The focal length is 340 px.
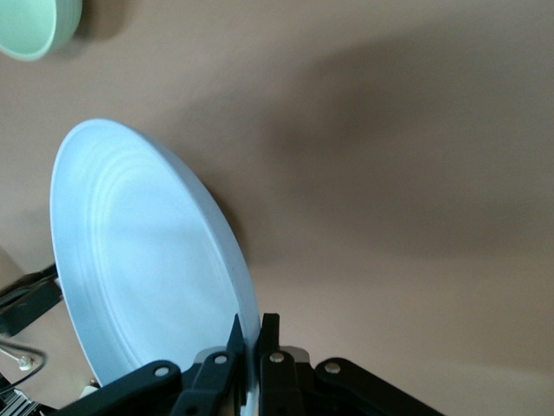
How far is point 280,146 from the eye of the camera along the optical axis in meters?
0.300

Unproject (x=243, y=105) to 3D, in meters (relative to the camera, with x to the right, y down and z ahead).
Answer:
(-0.031, -0.091, 0.293)

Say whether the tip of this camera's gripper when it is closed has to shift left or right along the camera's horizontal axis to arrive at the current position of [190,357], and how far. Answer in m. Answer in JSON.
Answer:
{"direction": "left", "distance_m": 0.045}

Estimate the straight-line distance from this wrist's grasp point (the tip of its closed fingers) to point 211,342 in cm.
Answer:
5.6

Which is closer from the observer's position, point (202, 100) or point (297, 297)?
point (202, 100)

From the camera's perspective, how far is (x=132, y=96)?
1.116 ft

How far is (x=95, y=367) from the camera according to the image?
23.8 cm

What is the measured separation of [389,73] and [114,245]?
0.230 meters

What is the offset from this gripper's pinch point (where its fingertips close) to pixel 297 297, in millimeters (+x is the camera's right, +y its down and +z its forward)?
(31, 40, 215)

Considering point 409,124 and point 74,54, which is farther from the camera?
point 74,54

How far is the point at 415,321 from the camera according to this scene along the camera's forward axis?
1.074ft

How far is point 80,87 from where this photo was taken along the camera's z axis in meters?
0.363

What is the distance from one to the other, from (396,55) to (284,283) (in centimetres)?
25.2

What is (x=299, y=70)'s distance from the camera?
10.20 inches

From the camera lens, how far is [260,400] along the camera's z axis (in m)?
0.091

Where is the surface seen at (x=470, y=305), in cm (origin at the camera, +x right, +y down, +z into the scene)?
(17.1, 8.6, 29.6)

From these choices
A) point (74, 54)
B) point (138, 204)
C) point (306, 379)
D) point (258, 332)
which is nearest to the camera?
point (306, 379)

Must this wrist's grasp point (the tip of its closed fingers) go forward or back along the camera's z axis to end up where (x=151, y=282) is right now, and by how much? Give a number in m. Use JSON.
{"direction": "forward", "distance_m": 0.064}

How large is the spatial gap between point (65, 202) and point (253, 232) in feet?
0.611

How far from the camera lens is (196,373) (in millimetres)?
115

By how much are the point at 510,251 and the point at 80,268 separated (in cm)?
33.1

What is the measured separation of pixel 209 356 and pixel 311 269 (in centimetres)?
24.1

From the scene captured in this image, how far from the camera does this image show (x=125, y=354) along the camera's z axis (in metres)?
0.243

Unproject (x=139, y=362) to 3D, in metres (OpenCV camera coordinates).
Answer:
(-0.099, 0.109, 0.236)

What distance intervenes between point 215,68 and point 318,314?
0.274m

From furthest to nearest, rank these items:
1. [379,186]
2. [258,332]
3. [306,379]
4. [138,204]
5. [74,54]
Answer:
[74,54], [379,186], [138,204], [258,332], [306,379]
